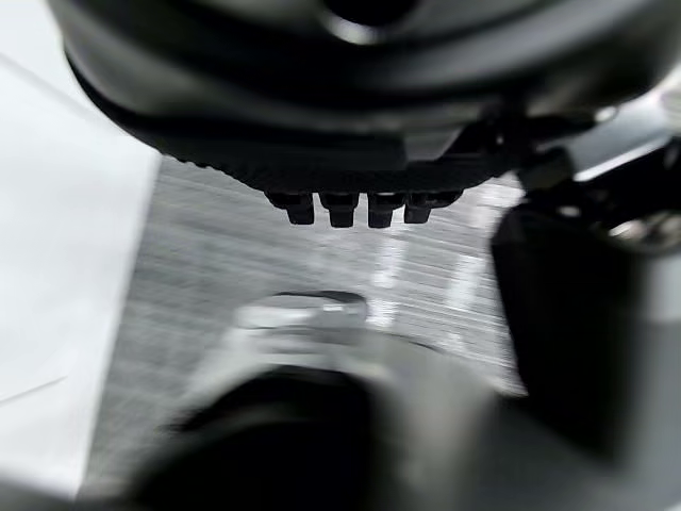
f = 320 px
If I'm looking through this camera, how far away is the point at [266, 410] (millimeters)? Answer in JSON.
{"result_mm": 101}
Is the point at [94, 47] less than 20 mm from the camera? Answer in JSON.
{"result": false}
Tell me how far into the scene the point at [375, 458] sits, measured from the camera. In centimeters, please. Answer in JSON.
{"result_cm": 8.4}
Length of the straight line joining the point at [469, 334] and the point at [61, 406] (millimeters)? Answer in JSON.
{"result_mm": 707}
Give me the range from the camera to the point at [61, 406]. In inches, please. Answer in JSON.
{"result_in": 19.3}
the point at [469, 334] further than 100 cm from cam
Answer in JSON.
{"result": false}
